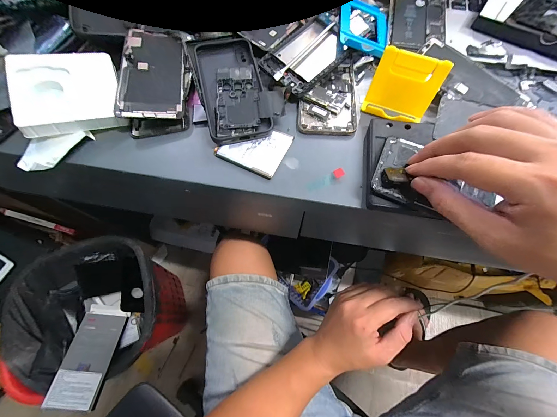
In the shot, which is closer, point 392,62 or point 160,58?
point 392,62

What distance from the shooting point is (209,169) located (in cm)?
26.5

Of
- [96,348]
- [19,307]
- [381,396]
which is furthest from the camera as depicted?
[381,396]

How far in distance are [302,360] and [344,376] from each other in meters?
0.631

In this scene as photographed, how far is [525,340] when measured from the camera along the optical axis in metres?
0.416

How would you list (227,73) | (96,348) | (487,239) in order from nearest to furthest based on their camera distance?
(487,239)
(227,73)
(96,348)

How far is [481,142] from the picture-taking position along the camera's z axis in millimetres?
175

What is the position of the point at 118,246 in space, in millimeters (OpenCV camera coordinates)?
(-454, 108, 673)

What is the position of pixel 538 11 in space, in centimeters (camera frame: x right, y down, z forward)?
(35.2, -26.7, 32.1)

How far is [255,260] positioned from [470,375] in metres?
0.414

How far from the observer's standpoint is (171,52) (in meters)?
0.313

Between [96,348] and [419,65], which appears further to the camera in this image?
[96,348]

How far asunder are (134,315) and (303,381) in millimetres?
491

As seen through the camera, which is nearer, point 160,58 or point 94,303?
point 160,58

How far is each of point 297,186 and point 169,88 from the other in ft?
0.663

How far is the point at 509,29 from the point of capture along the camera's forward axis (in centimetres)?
31.6

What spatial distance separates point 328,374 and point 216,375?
186 millimetres

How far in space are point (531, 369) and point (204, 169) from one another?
549 mm

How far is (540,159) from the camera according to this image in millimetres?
149

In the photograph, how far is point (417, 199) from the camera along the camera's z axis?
0.737ft

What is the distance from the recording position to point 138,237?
2.769 feet

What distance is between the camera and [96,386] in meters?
0.488

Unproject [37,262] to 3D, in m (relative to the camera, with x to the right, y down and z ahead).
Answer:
(-0.635, 0.143, 0.625)
